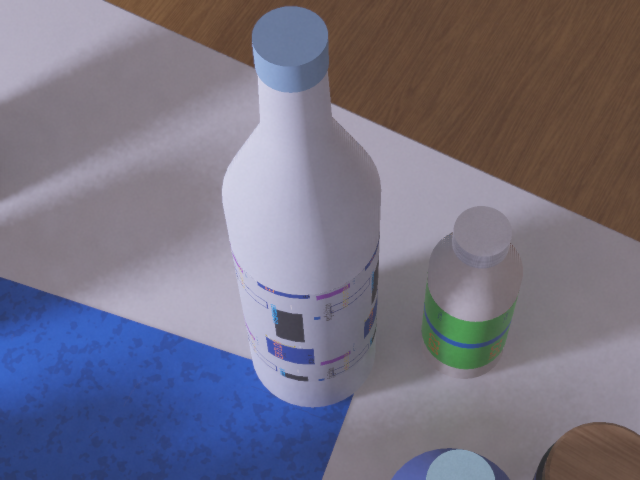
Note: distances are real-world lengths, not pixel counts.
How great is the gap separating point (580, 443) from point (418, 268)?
0.643 ft

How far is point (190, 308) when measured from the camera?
0.746m

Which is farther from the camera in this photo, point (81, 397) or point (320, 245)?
point (81, 397)

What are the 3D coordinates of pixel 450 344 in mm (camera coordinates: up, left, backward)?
(-60, -75, -681)

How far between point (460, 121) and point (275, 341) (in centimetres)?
116.2

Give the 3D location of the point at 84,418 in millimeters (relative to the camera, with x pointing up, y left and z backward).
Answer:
(-107, 141, -712)

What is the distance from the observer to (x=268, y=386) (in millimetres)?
712

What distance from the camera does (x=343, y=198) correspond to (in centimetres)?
53.7

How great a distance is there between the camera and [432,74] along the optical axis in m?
1.798

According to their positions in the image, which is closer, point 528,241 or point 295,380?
point 295,380

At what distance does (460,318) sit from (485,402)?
0.282 ft

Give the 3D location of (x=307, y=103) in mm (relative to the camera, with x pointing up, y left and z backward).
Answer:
(56, 5, -484)

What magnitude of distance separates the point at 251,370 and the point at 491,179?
8.09 inches

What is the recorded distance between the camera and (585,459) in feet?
1.928

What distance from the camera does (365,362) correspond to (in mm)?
694

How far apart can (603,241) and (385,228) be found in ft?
0.458

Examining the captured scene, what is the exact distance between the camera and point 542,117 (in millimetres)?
1754

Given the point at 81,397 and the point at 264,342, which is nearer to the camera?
the point at 264,342

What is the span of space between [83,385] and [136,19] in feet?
0.932

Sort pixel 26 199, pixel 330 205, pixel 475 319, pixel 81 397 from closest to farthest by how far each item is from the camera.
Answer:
pixel 330 205
pixel 475 319
pixel 81 397
pixel 26 199

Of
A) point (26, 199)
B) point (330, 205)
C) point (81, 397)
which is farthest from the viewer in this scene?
point (26, 199)

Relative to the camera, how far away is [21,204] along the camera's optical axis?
78.7cm

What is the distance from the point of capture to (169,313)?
2.444 feet
